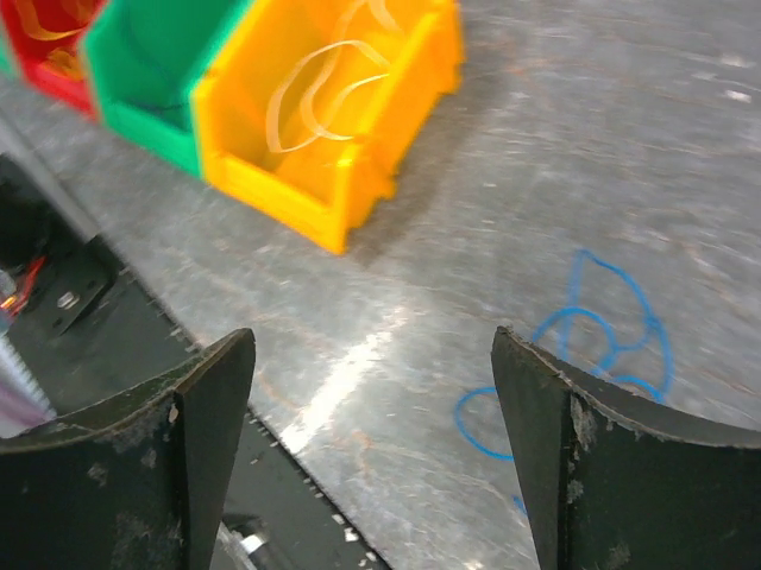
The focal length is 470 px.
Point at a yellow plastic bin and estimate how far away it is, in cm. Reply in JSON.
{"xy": [350, 71], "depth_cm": 35.0}
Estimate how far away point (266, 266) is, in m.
0.34
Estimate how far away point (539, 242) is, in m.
0.29
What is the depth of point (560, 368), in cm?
10.8
